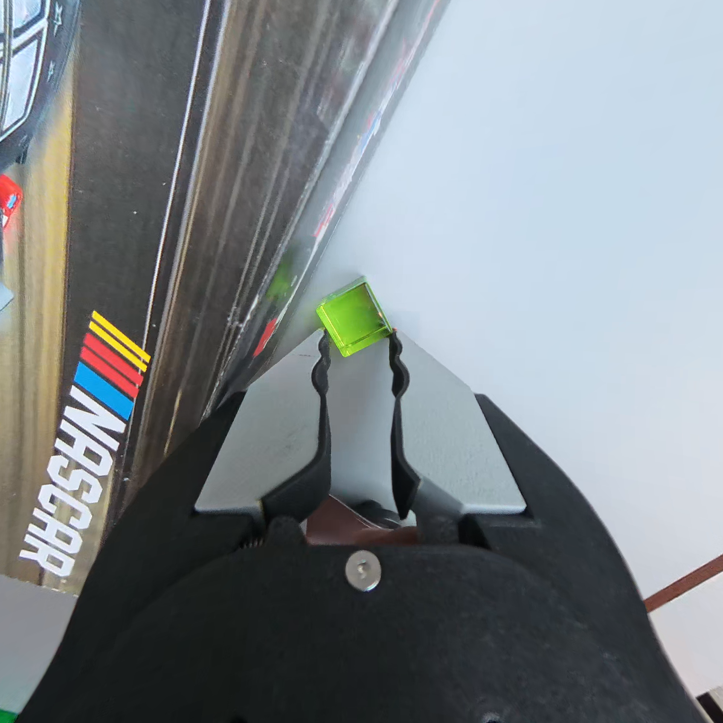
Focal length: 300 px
camera distance the point at (437, 342) minus the point at (476, 417) ... 7 centimeters
the point at (374, 256) distance from viewpoint ... 14 centimeters
camera-to-point at (27, 129) distance ... 7 centimeters
camera-to-point at (567, 344) distance ... 16 centimeters
real distance the point at (437, 342) to the point at (169, 470) ... 13 centimeters
camera range to the point at (169, 470) ... 7 centimeters
